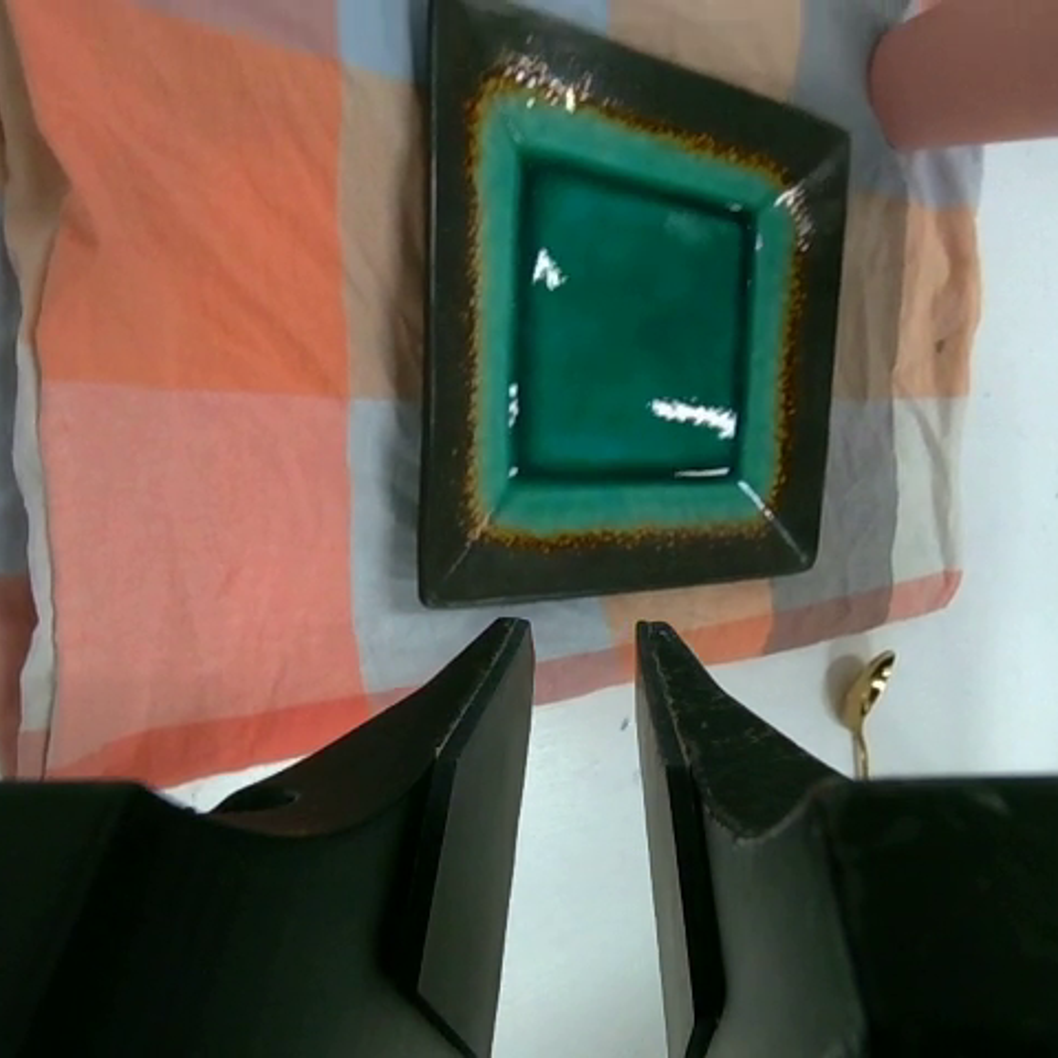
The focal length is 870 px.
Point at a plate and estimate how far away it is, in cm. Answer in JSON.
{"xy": [638, 214], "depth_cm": 34.4}
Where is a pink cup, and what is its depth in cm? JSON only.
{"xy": [975, 71], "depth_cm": 38.2}
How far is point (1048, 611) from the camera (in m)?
0.626
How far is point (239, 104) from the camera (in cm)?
25.0
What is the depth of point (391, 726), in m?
0.095
